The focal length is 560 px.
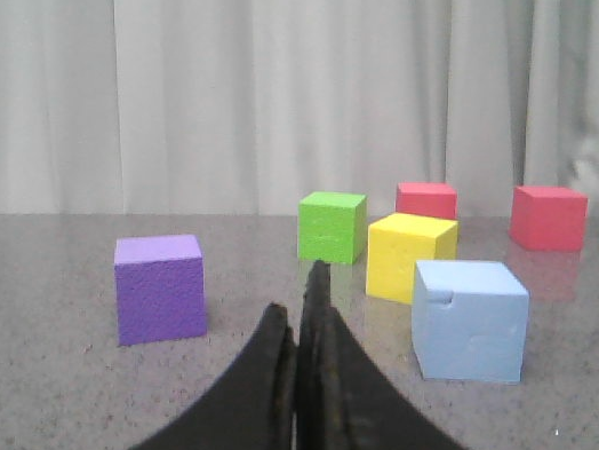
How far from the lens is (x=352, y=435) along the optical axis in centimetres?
7.0

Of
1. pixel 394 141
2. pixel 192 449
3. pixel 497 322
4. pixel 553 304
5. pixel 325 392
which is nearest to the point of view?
pixel 192 449

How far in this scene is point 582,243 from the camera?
66.1 cm

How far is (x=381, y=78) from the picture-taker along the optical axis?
0.73 metres

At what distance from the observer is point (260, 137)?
753 mm

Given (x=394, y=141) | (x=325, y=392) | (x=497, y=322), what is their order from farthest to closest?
(x=394, y=141) > (x=497, y=322) > (x=325, y=392)

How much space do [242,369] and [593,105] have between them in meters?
0.79

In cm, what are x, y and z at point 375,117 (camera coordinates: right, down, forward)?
(10.2, -14.4, 74.6)

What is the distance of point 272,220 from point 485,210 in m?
0.30

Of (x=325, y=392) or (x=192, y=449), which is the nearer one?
(x=192, y=449)

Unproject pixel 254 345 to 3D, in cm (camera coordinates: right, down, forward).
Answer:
(-0.8, 2.2, 10.3)

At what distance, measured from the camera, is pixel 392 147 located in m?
0.76

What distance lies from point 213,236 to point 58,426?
0.38 meters

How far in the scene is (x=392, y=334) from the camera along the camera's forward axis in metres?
0.42

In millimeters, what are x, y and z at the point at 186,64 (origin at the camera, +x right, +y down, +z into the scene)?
(-146, -208, 730)

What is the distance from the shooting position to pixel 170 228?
0.70 metres

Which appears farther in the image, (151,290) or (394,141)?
(394,141)

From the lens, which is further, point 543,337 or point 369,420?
point 543,337

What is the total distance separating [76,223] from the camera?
719 mm

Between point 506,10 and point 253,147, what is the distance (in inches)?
14.59

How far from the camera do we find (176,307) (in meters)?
0.40

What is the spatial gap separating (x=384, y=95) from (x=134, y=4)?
34.0 cm

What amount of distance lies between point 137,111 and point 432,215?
1.323 ft
